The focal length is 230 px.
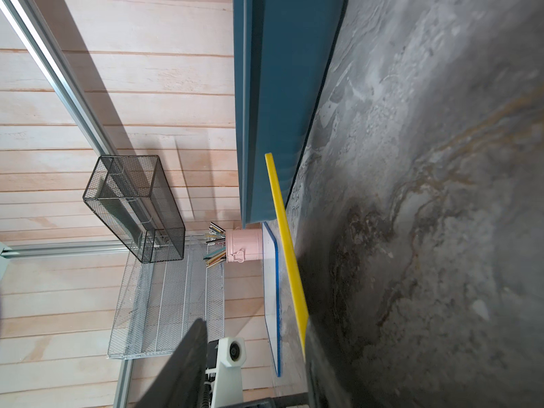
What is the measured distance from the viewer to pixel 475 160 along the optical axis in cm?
8.5

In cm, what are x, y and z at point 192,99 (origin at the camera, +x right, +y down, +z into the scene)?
(-16.3, -19.9, 45.2)

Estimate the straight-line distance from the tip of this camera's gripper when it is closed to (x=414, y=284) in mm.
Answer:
78

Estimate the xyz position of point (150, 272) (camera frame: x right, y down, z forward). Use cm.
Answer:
(-39.1, 20.3, 70.9)

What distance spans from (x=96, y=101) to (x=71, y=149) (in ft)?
0.499

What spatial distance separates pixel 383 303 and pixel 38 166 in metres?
0.749

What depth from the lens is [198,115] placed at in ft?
1.578

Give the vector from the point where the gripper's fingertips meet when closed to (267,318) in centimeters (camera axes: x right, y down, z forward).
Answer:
(-1.0, 27.6, 60.3)

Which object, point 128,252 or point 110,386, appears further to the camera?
point 128,252

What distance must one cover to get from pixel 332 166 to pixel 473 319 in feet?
0.444

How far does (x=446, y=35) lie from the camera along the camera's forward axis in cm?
9.3

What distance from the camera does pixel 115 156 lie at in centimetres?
50.4

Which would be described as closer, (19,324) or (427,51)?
(427,51)

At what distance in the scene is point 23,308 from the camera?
0.692m

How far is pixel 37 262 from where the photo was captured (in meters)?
0.762

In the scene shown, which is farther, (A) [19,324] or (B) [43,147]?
(A) [19,324]

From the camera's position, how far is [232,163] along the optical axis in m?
0.592

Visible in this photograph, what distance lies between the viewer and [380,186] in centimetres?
13.8

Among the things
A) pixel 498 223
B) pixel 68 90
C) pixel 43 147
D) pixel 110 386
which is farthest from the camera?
pixel 110 386

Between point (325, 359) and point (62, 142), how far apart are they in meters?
0.660

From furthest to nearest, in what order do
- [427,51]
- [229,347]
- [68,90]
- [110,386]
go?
[110,386]
[68,90]
[229,347]
[427,51]

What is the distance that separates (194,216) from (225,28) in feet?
1.711

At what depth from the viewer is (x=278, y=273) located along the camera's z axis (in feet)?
1.604

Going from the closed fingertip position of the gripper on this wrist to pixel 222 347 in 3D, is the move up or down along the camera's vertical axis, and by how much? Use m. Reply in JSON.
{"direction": "down", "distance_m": 0.124}

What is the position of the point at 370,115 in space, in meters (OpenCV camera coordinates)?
(0.060, -0.051, 0.144)

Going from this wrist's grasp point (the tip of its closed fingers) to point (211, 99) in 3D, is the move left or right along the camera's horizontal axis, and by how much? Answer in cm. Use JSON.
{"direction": "left", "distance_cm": 11.8}

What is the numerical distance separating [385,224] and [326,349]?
0.082 metres
